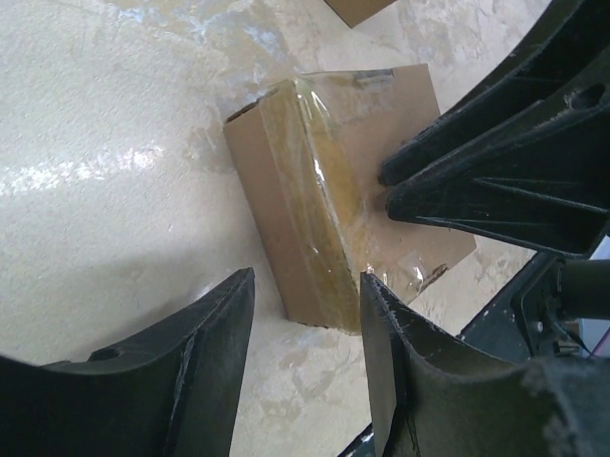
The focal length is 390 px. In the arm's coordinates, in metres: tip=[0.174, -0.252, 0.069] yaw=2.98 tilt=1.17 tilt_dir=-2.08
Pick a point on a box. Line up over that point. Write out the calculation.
Box: at (312, 145)
Going straight down, the gripper lands at: (234, 287)
Offset right in the picture ~ 0.000 m
Offset up in the picture ~ 0.055 m
Picture right, in the arm's axes = (cos(yaw), sin(yaw)) = (cos(2.98), sin(2.98)) = (-0.987, 0.161)
Picture up, in the arm's axes = (-sin(yaw), cos(yaw)) = (-0.161, -0.987)
Move = offset right * picture right + offset up * picture up = 0.000 * (-0.987, 0.161) + 0.055 * (-0.161, -0.987) = (-0.009, -0.054) m
Target = tip + move = (0.174, -0.252) + (-0.009, -0.054) = (0.165, -0.306) m
Distance to move = sqrt((-0.009)**2 + (-0.054)**2) = 0.055 m
Already lined up (within 0.02 m)? 0.055 >= 0.02, so no
